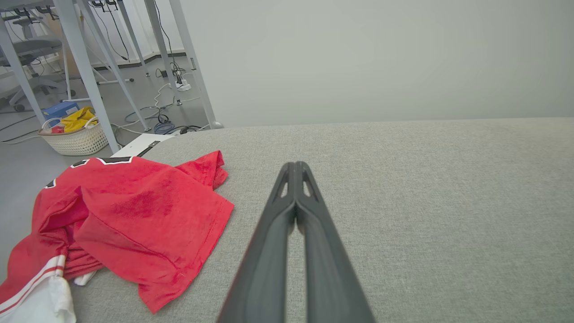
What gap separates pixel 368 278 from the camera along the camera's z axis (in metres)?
0.207

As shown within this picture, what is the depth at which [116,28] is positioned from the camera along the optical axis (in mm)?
2022

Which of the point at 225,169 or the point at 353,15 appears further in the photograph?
the point at 353,15

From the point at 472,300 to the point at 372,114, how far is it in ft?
1.848

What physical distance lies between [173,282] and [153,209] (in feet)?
0.267

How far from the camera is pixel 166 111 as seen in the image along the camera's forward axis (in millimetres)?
1511

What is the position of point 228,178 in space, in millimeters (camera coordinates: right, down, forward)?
(-89, 38, 336)

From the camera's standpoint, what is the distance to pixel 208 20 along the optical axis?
564 millimetres

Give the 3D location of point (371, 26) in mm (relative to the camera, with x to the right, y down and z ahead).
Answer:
(209, -313, 532)

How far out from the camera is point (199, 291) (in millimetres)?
213

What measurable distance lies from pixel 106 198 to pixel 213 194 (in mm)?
111

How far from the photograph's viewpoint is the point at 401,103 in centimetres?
64.4

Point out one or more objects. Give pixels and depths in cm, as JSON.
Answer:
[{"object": "white basket", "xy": [76, 139], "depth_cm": 104.9}]

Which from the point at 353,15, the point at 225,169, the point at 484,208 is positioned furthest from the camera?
the point at 353,15

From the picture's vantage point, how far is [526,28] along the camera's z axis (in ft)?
1.607

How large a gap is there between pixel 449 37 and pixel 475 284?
0.576m

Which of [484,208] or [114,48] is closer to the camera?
[484,208]

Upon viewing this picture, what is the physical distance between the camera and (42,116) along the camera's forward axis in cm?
118.6
